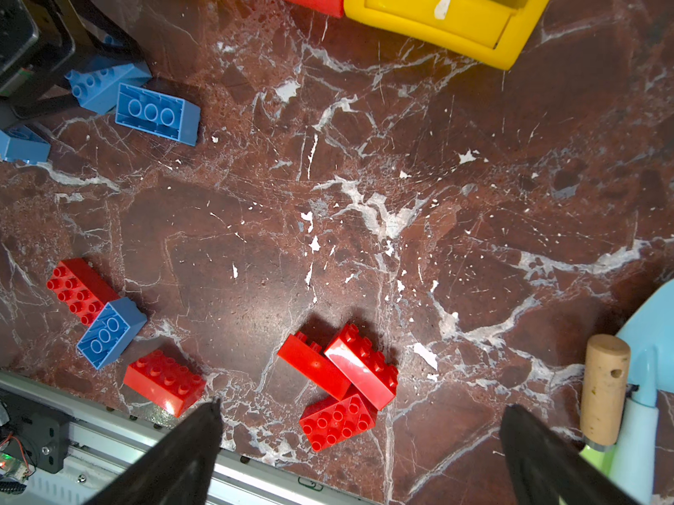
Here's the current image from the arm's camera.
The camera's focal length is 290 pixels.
A stop to keep the red lego at pixel column 76, row 285 from being dragged toward the gripper should go on which side of the red lego at pixel column 76, row 285, right or left, in the camera's view?
a) right
b) left
a
Sweeping sideways from the photo's centre, which direction gets you to the blue brick at pixel column 155, row 112 before you hit the edge, left or right?
a) right
b) left
b
